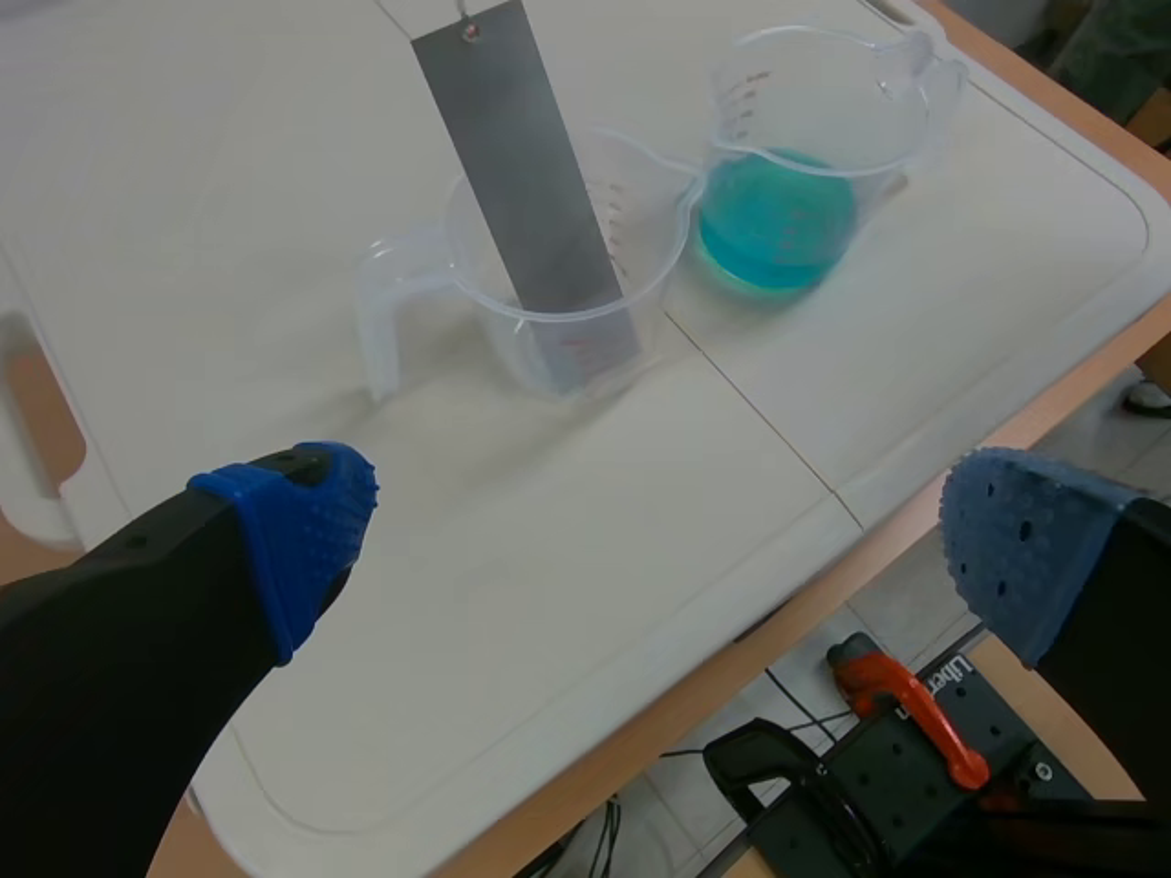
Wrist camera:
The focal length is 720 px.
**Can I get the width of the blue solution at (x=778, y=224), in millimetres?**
Best guess: 69 millimetres.

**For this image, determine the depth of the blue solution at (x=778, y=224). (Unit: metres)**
Around 0.314 metres.

